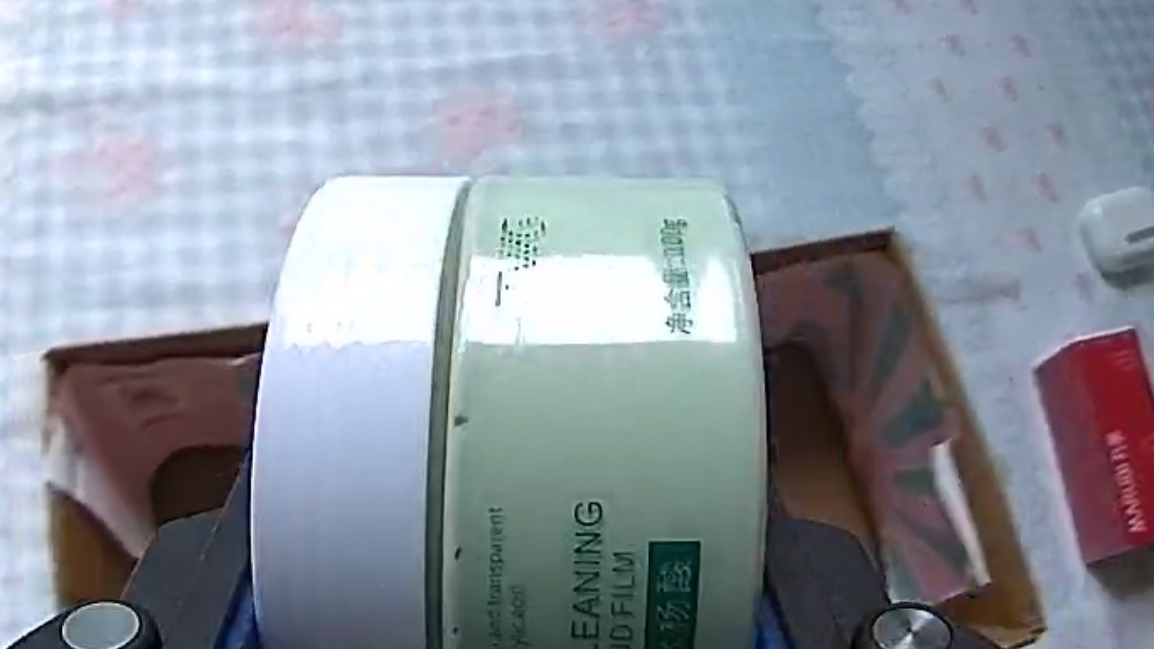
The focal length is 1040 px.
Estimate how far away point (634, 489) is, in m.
0.084
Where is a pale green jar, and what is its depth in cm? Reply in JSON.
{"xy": [509, 472], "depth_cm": 8.5}
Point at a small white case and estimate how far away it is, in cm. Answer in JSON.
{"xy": [1124, 236], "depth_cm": 48.8}
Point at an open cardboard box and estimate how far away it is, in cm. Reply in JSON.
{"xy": [913, 472], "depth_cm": 37.1}
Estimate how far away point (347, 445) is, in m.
0.087
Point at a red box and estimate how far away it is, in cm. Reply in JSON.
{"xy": [1114, 432], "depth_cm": 40.9}
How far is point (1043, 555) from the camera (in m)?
0.416
